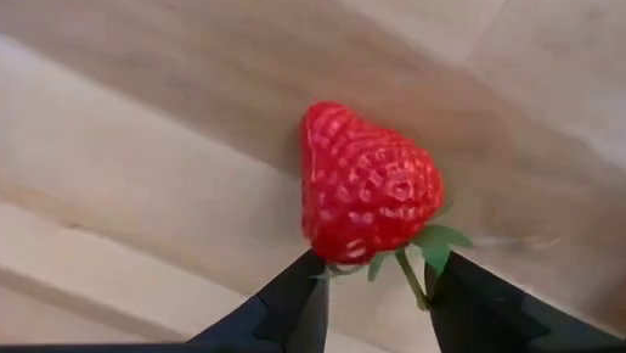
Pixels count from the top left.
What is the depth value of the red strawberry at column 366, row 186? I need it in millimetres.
The depth of the red strawberry at column 366, row 186 is 82 mm.
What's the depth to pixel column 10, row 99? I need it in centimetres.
The range from the camera to pixel column 10, row 99 is 10.9 cm.
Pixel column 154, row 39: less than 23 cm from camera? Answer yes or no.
yes
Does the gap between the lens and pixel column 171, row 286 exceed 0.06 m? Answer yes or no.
yes
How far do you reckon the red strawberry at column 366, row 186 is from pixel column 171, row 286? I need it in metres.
Taking depth into account, the red strawberry at column 366, row 186 and pixel column 171, row 286 are 0.091 m apart.
